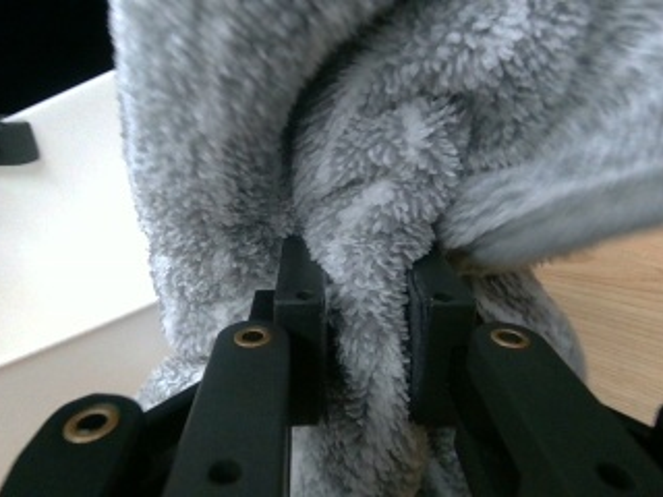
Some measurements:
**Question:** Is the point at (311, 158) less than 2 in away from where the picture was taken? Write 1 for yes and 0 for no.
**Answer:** 0

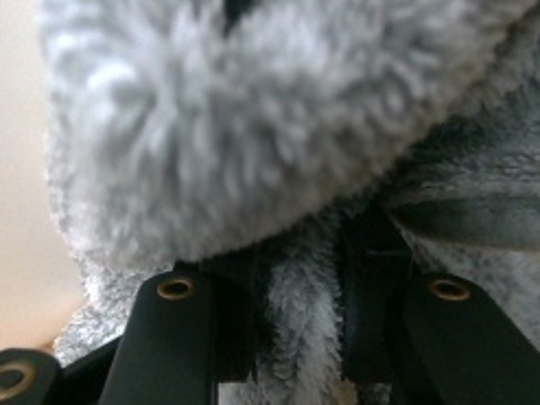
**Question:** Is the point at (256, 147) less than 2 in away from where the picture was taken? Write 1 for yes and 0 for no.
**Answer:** 0

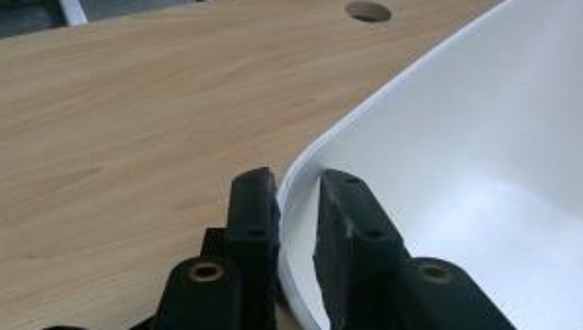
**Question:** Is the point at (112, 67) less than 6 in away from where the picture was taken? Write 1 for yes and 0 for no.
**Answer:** 0

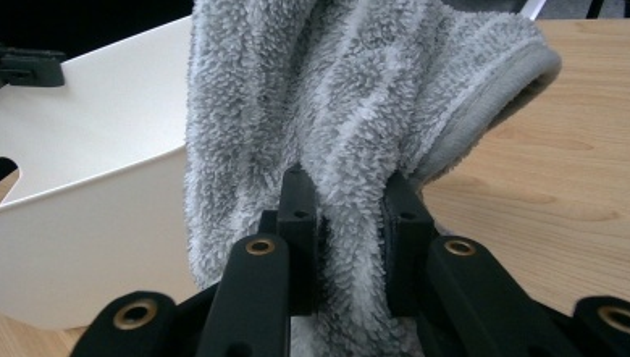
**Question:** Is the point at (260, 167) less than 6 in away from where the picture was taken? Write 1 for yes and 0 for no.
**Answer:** 1

